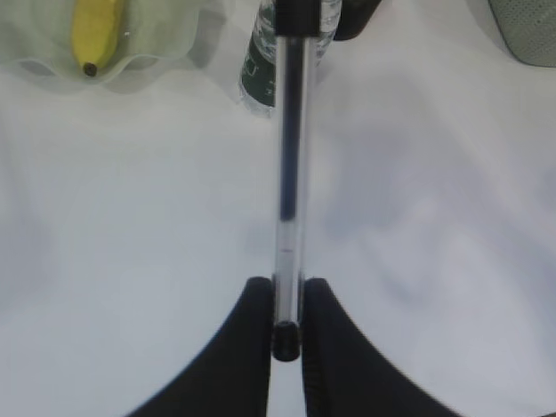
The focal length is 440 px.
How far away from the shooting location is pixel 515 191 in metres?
0.457

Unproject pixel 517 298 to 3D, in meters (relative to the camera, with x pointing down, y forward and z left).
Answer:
(0.085, 0.419, -0.226)

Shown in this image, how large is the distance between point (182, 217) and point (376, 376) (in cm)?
30.3

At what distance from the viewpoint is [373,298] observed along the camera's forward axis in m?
0.383

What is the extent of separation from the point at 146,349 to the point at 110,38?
243 mm

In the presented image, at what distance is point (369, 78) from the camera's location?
0.454m

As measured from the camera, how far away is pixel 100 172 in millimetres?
356

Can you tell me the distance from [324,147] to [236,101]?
93mm

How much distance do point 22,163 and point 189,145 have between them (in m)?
0.128

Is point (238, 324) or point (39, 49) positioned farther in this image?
point (39, 49)

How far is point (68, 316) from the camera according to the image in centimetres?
31.9

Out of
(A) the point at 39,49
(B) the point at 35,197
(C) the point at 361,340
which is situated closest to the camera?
(C) the point at 361,340

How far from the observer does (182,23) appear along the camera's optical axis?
0.371 metres

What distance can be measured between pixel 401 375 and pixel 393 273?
33.1 centimetres

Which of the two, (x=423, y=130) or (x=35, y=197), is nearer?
(x=35, y=197)

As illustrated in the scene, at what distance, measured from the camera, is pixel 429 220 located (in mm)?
420

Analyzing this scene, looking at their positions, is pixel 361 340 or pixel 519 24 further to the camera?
pixel 519 24

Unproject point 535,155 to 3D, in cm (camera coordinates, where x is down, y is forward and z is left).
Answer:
(-5.8, 48.0, -28.2)

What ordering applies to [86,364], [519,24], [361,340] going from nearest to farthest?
1. [361,340]
2. [86,364]
3. [519,24]

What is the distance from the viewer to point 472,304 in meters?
0.405

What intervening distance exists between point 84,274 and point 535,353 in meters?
0.395

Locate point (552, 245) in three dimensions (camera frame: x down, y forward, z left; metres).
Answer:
(0.038, 0.449, -0.279)

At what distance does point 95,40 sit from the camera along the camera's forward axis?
34.0 centimetres
